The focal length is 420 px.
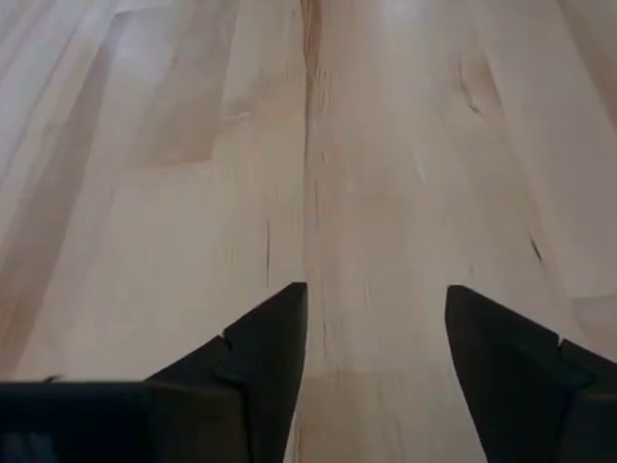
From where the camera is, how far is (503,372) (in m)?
0.073

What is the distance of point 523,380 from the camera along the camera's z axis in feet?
0.218

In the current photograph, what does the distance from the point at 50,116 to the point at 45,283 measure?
0.387 ft

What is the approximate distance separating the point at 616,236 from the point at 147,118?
22.8 centimetres

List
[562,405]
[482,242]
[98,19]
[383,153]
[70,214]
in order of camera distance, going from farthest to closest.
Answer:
1. [98,19]
2. [70,214]
3. [383,153]
4. [482,242]
5. [562,405]

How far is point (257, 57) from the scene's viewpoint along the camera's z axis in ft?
0.798

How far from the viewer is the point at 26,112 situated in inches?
10.32

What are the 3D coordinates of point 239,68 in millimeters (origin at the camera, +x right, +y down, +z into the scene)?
(-38, -92, 241)

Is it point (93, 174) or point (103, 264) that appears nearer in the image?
point (103, 264)

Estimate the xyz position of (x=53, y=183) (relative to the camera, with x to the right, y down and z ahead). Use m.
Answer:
(-0.128, -0.024, 0.222)

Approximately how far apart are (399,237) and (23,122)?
0.761 feet

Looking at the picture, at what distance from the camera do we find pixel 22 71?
28.9 centimetres

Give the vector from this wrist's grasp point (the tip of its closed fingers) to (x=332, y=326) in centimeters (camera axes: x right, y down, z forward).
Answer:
(-1.2, 1.3, 3.9)

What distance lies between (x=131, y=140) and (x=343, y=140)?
11.4 cm

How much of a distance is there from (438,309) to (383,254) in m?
0.030

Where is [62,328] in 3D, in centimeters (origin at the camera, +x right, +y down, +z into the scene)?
(-9.7, 3.9, 17.3)

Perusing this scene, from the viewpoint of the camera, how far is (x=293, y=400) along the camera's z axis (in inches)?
3.58

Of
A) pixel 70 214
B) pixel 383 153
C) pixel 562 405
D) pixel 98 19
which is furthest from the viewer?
pixel 98 19

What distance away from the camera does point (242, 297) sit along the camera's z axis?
161 millimetres

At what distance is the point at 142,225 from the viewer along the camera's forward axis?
7.60 inches

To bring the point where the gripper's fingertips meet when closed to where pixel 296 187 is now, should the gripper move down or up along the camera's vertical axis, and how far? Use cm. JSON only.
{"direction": "up", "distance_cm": 4.0}

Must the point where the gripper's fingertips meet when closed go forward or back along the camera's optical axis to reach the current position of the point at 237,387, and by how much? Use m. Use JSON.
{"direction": "back", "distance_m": 0.049}

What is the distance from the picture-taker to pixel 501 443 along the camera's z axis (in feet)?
0.243

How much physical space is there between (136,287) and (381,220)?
10.3 cm

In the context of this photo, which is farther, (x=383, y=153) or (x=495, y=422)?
(x=383, y=153)

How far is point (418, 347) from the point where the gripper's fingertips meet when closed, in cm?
3.7

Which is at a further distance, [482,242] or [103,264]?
[103,264]
